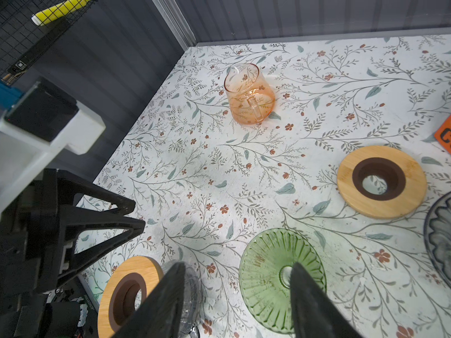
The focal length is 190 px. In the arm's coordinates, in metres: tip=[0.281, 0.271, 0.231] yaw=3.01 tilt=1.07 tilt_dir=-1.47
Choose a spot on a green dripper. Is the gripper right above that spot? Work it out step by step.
Green dripper: pixel (269, 280)
Where the gripper would land: (295, 284)
Error right in the picture ~ -0.029 m
Error up in the picture ~ 0.003 m
Picture right, in the arm's axes = (cos(yaw), sin(yaw)) = (cos(3.01), sin(3.01)) = (-0.991, 0.131)
Picture up, in the arm's axes = (-sin(yaw), cos(yaw)) = (-0.131, -0.991)
Move = error right * picture right + error up * picture up = -0.029 * (-0.991, 0.131) + 0.003 * (-0.131, -0.991) = (0.028, -0.007) m
Goal = tip + move = (0.281, 0.271) + (0.028, -0.007) = (0.309, 0.264) m
Length of the move = sqrt(0.028**2 + (-0.007)**2) = 0.029 m
Lined up (within 0.02 m)? 0.029 >= 0.02, so no
